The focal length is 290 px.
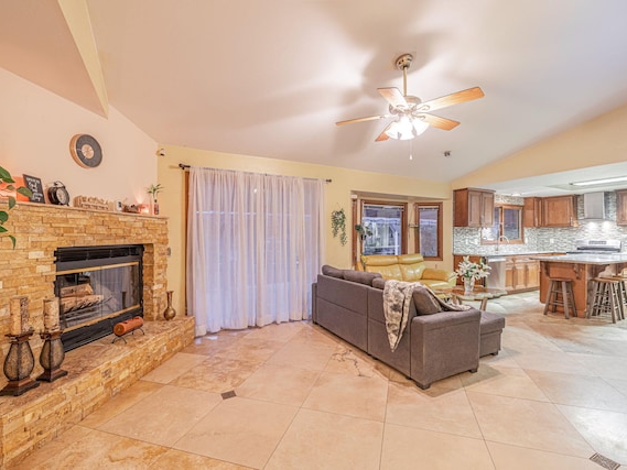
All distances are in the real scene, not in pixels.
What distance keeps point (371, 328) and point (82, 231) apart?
299cm

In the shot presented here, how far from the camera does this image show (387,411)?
2.34 meters

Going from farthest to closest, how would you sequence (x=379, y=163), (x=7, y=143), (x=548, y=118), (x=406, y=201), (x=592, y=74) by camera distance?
(x=406, y=201), (x=379, y=163), (x=548, y=118), (x=592, y=74), (x=7, y=143)

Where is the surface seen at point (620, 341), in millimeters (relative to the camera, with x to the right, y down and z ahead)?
(3958, 1374, 3700)

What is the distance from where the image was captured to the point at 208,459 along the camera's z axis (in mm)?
1880

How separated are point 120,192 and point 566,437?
14.8ft

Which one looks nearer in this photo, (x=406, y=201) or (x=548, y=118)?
(x=548, y=118)

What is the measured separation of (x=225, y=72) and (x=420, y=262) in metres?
4.86

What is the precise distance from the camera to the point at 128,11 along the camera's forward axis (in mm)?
2137

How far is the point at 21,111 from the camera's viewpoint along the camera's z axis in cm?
231

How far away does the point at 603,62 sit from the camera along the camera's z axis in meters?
3.01

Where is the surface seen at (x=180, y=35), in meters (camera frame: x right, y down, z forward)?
(-1.07, -1.60, 2.39)

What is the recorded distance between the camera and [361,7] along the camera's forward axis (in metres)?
2.22

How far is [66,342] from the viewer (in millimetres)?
2702

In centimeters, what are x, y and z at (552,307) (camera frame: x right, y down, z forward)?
(415, 126, 501)

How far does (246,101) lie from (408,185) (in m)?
3.84

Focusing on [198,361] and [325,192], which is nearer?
[198,361]

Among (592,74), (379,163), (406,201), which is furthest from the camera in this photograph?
(406,201)

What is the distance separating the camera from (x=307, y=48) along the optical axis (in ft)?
8.51

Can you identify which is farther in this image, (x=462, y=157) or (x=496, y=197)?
(x=496, y=197)

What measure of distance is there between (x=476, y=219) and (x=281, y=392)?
5567mm

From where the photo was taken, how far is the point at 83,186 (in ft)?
9.33

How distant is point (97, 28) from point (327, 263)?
4061mm
